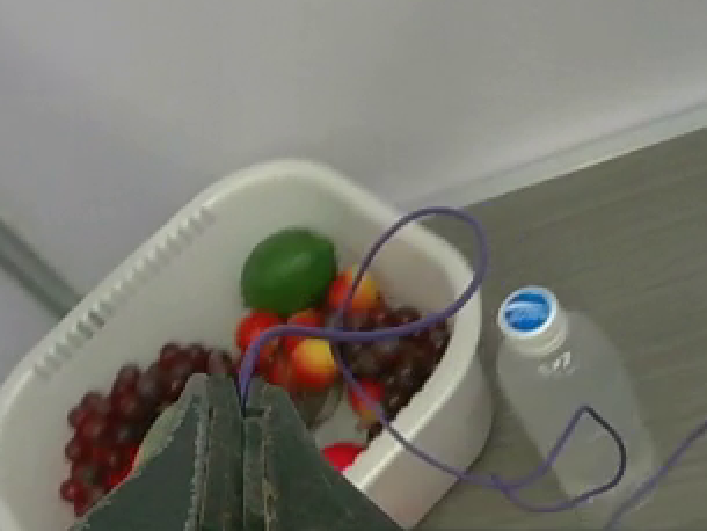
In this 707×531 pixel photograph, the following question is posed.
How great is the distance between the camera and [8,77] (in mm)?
698

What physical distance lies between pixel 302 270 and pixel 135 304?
13.4 centimetres

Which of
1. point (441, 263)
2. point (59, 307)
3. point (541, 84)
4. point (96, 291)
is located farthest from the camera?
point (59, 307)

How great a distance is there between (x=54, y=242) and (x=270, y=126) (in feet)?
0.805

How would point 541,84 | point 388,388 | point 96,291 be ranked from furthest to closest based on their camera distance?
point 541,84
point 96,291
point 388,388

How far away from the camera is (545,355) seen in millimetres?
475

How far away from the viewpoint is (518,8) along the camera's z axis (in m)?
0.698

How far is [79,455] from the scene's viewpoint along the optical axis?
662 millimetres

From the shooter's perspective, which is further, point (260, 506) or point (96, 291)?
point (96, 291)

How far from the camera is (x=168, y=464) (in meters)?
0.100

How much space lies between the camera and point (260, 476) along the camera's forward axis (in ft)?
0.321

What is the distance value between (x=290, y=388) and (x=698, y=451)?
28.6 cm

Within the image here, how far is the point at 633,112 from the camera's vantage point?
77.9 cm

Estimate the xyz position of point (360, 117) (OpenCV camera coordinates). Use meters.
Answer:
(0.004, -0.123, 0.763)

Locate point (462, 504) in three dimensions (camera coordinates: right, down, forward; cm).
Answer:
(7.5, 16.6, 64.1)

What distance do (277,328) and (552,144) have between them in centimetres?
28.8

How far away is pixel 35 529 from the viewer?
24.21 inches

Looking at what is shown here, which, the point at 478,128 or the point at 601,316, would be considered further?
the point at 478,128

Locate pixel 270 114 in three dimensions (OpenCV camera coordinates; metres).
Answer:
(-0.070, -0.124, 0.752)

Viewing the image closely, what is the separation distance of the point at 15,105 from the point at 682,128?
21.29 inches

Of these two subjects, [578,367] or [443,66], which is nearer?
[578,367]

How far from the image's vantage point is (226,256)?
2.387 ft

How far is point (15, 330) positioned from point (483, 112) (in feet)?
1.512
